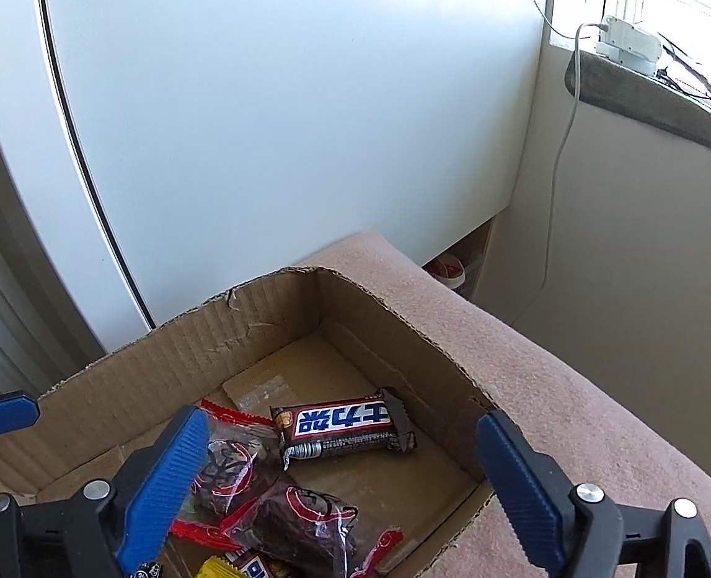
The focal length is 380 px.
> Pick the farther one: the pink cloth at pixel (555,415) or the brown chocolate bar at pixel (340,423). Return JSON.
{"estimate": "pink cloth"}
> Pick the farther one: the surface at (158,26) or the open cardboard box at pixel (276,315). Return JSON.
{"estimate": "open cardboard box at pixel (276,315)"}
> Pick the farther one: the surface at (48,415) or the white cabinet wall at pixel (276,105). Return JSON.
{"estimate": "white cabinet wall at pixel (276,105)"}
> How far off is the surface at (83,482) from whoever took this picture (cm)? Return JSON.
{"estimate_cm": 16.7}
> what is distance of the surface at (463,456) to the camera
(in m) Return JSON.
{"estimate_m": 0.190}
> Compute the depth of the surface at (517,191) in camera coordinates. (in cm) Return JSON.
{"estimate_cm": 62.4}
